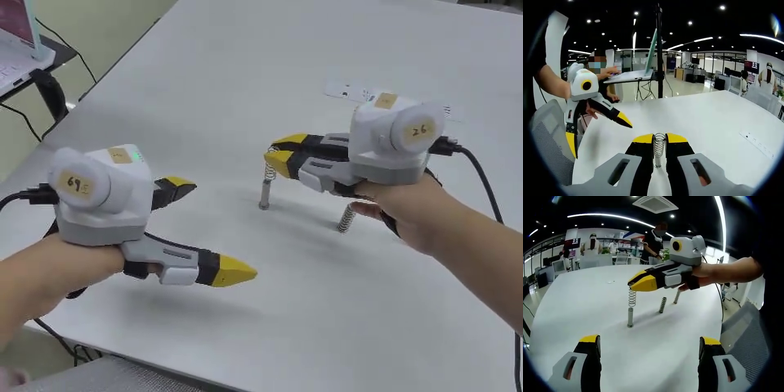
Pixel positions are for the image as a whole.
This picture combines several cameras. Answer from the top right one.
Is the point at column 710, row 152 further back in the scene than the point at column 730, row 86? No.
What's the z-distance of the point at column 650, row 102 from the camera? Report lengths in centimeters. 50.3 centimeters.
Give me the depth of the point at column 674, row 66. Report lengths in centimeters. 550.2 centimeters.
